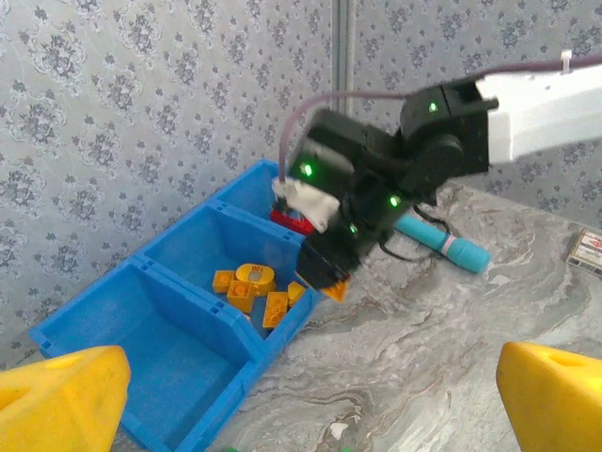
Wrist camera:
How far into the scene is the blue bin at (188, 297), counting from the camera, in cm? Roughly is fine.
Approximately 47 centimetres.
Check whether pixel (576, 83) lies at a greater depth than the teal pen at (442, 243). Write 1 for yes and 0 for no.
0
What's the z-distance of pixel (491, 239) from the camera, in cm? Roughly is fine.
Approximately 68 centimetres.
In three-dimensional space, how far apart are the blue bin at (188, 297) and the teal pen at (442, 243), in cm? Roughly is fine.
Approximately 43 centimetres.
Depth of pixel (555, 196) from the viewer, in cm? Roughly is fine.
Approximately 78 centimetres.
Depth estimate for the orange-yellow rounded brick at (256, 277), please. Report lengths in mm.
Approximately 593 millimetres.
